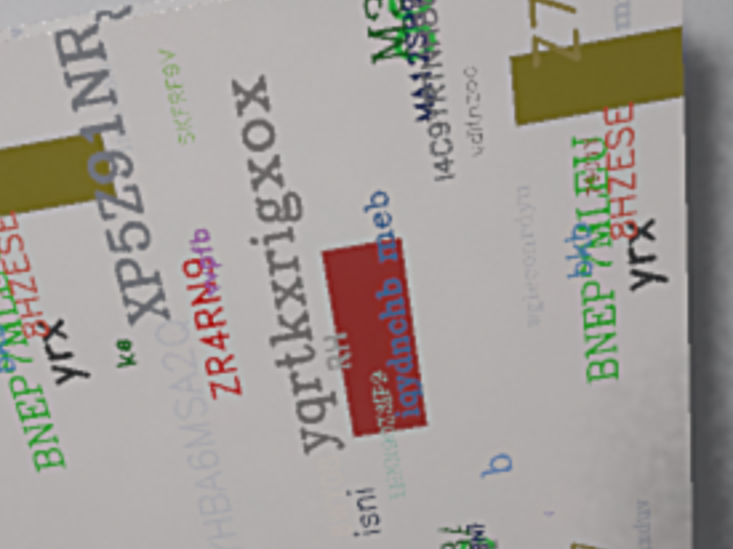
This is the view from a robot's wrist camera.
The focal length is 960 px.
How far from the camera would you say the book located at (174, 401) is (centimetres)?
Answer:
12.6 cm.
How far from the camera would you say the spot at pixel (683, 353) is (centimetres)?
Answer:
12.9 cm.
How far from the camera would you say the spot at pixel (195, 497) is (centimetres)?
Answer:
13.1 cm.
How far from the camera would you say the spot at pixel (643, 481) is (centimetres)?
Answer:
13.5 cm.
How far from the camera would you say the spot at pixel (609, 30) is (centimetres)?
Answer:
11.4 cm.
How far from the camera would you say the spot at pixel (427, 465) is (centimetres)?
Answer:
13.2 cm.
